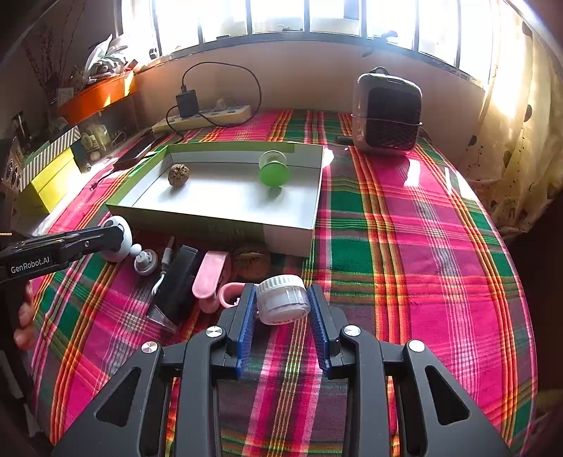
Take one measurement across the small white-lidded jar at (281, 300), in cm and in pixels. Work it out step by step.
Physical size ~ 2.6 cm
Endpoints: (275, 275), (287, 323)
Apparent size = sqrt((287 - 275)**2 + (323 - 275)**2) = 49 px
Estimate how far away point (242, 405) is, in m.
0.10
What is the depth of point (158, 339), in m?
0.13
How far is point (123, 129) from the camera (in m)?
0.46
